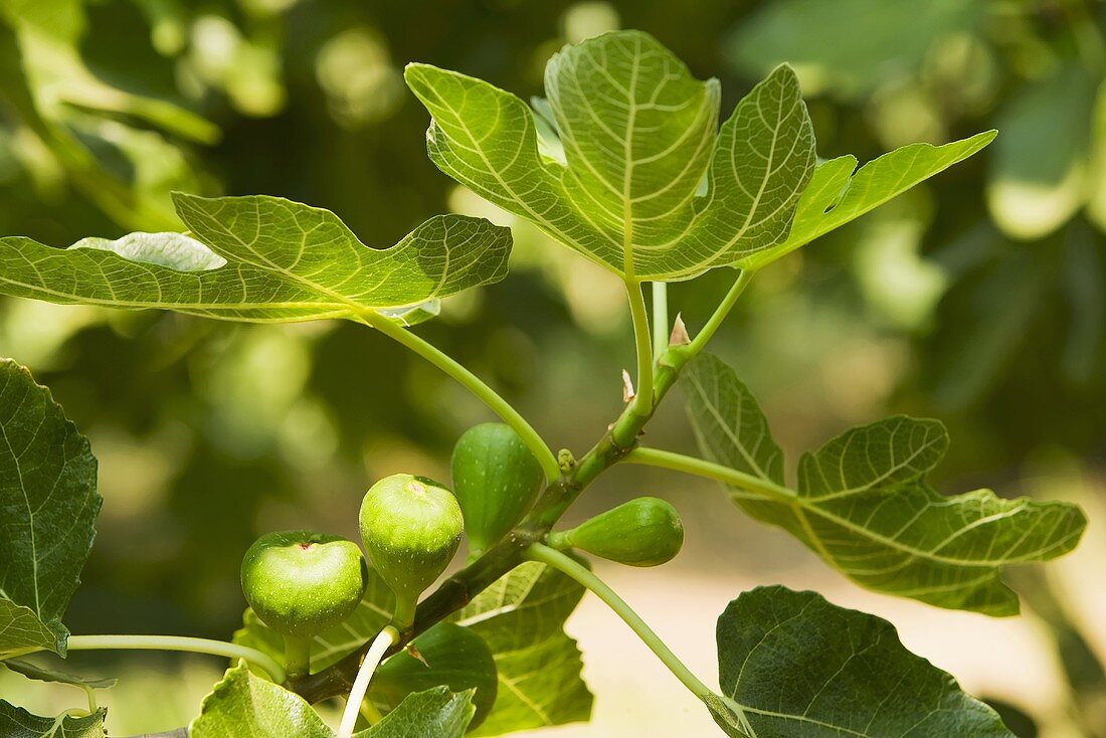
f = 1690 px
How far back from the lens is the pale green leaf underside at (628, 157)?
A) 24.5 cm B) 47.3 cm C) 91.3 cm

B

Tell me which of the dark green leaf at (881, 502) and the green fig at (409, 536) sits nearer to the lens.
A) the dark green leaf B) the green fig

B

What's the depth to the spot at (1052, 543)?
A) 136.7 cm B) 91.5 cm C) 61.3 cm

C

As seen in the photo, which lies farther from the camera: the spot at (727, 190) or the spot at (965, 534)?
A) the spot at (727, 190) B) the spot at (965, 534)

B

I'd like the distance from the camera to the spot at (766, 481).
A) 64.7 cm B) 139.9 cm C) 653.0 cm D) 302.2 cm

A

